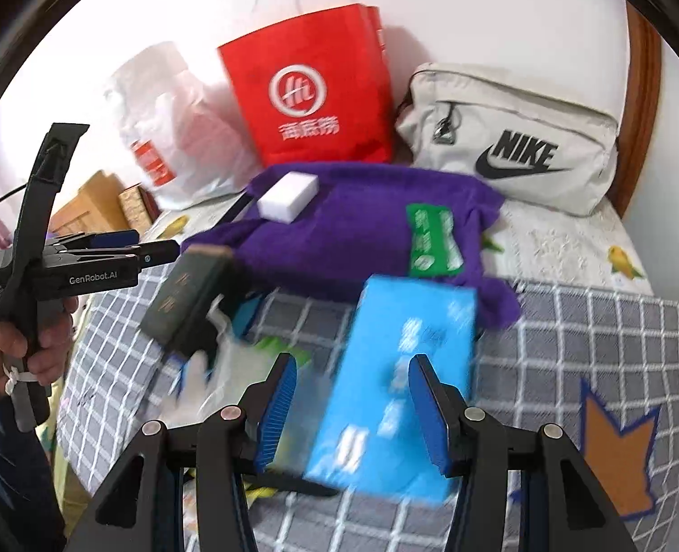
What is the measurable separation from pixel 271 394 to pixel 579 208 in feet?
1.451

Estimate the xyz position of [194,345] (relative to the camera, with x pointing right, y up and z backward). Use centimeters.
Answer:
(-14.3, -6.6, -24.0)

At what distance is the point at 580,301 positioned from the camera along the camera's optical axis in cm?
20.2

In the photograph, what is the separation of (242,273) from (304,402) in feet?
0.512

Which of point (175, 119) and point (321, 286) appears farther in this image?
point (175, 119)

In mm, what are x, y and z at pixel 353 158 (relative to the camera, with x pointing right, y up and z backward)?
(20, 186, -408)

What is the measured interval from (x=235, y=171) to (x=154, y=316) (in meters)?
0.315

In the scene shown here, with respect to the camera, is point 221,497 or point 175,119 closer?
point 221,497

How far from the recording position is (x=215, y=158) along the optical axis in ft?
1.369

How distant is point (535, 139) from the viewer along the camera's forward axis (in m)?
0.261

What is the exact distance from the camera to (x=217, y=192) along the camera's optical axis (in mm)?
460

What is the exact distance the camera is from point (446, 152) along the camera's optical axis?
1.082 ft

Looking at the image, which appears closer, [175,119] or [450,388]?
[450,388]

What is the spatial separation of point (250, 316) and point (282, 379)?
21.2cm

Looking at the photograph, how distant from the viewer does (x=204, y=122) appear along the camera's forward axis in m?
0.380

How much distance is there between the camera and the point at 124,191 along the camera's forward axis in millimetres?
719

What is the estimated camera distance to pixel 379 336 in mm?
185
